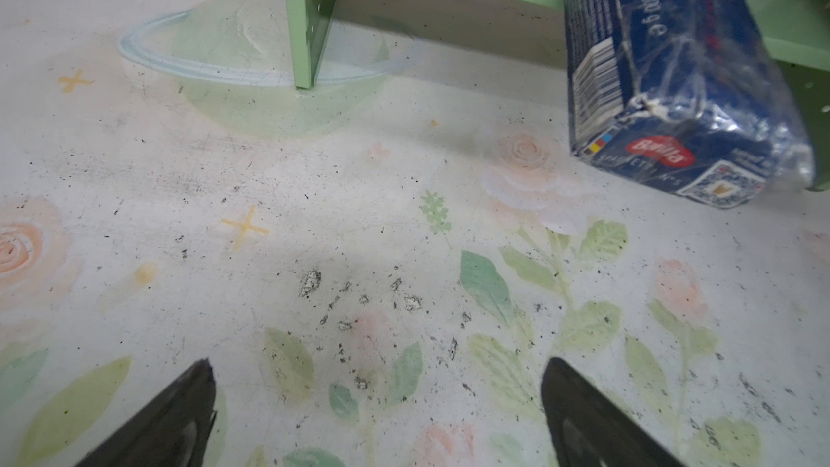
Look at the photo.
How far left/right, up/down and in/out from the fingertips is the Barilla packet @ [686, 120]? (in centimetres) The Barilla packet @ [686, 120] is 10.4 cm to the right, 5.7 cm up and 5.0 cm forward.
